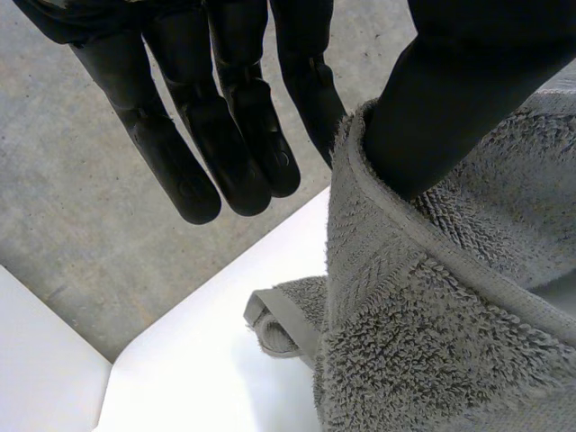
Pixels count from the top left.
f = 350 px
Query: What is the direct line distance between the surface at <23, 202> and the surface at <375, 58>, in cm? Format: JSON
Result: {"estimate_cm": 61.6}
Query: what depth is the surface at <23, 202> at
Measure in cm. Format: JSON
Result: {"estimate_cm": 49.9}
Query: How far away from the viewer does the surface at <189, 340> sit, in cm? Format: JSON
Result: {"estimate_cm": 46.7}
